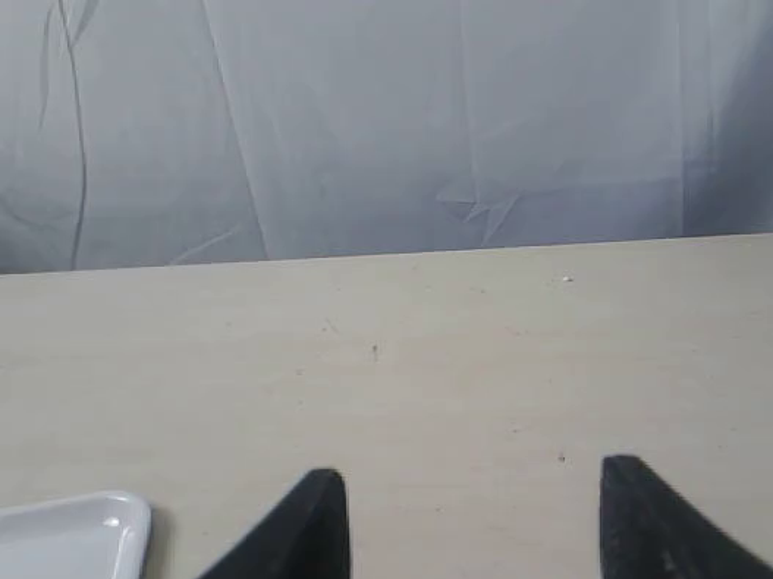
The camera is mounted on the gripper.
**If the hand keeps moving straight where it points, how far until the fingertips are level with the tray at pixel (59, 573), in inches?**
Approx. 7.7 in.

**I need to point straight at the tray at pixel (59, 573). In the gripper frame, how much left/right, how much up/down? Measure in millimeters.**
You'd move 201 mm left and 170 mm down.

